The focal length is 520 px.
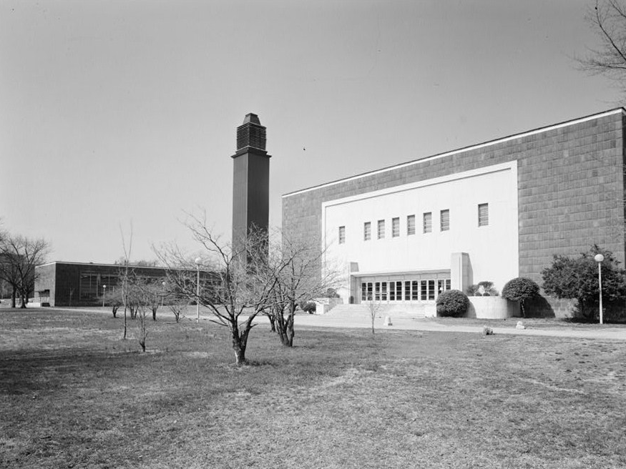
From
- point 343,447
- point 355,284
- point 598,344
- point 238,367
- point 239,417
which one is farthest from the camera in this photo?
point 355,284

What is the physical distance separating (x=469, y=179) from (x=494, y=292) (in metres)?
7.81

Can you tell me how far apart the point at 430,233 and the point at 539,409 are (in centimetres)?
3041

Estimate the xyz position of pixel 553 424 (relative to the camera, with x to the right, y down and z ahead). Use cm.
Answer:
(308, 244, 660)

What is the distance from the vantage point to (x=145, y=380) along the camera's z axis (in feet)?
29.9

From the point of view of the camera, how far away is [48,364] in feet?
35.8

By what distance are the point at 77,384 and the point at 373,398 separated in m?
4.92

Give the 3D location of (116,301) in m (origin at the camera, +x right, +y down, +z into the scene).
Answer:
(-11.97, 4.09, 31.74)

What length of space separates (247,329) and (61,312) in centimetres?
3701

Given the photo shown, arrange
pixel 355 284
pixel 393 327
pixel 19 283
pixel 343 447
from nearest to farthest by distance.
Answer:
pixel 343 447
pixel 393 327
pixel 355 284
pixel 19 283

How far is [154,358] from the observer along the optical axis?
12005 millimetres

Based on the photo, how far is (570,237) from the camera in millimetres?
28893

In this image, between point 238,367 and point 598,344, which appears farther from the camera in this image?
point 598,344

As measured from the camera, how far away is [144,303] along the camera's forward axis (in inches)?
682

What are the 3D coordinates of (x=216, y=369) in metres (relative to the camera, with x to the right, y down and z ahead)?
(-1.93, 2.70, 10.37)

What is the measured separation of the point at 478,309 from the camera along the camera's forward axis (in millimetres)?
30900

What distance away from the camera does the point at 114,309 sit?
32.0 metres

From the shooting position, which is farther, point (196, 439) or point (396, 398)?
point (396, 398)

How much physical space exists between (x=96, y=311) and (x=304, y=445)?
44.1m

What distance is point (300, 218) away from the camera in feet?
160

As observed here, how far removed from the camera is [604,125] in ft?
91.8

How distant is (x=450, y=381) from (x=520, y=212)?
24860 millimetres

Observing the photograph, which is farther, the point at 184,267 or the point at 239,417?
the point at 184,267
